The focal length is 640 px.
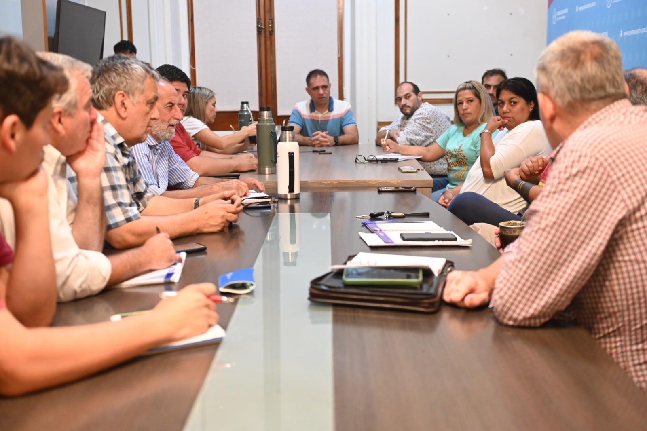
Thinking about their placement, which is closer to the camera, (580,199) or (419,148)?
(580,199)

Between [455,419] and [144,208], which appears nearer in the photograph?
[455,419]

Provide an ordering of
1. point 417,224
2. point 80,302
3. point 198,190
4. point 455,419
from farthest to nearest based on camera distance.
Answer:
point 198,190 > point 417,224 > point 80,302 > point 455,419

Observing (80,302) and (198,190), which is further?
(198,190)

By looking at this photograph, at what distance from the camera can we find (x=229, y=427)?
2.70 ft

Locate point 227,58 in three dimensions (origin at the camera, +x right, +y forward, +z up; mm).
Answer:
(-997, 6664, 1632)

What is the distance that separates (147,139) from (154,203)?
0.70 meters

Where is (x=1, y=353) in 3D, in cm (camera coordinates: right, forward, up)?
(-44, 88, -19)

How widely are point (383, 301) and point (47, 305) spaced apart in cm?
60

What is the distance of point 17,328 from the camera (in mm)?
904

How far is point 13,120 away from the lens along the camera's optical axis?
2.89ft

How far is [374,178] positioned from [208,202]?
0.96 metres

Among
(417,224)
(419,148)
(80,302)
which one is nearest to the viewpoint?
(80,302)

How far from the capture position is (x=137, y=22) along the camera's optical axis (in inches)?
242

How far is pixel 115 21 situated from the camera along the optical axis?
601cm

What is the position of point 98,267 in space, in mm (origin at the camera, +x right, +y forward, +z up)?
(-471, 1341, -108)

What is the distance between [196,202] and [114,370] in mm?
1444

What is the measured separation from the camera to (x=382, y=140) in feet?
15.7

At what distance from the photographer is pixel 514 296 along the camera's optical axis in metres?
1.12

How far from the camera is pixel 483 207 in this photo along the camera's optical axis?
10.3ft

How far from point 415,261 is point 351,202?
41.5 inches

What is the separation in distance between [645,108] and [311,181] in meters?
1.80

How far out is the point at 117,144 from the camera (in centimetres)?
195
